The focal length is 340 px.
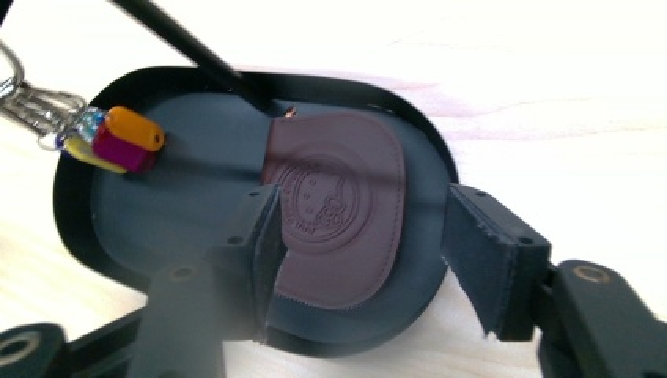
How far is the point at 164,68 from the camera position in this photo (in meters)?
0.256

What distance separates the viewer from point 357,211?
190 millimetres

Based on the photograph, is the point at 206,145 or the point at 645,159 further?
the point at 206,145

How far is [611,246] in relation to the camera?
0.164 meters

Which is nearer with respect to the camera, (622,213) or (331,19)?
(622,213)

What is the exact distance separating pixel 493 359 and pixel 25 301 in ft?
1.163

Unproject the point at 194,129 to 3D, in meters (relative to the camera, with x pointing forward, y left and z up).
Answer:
(0.264, 0.107, 0.045)

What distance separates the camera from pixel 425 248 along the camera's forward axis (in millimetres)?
189

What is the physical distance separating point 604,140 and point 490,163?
0.183 ft

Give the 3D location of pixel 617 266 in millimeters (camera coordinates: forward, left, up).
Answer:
(162, -135, -37)

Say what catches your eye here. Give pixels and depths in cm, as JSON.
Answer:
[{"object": "brown leather pouch", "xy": [339, 210], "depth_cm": 19.2}]

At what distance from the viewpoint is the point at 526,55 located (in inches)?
7.78

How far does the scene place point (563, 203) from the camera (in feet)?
0.572

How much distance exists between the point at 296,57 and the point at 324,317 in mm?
180

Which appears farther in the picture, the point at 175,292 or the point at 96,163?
the point at 96,163

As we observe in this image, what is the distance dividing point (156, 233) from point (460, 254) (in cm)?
23.2

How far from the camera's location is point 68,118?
216 millimetres

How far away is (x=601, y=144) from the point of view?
0.175 m
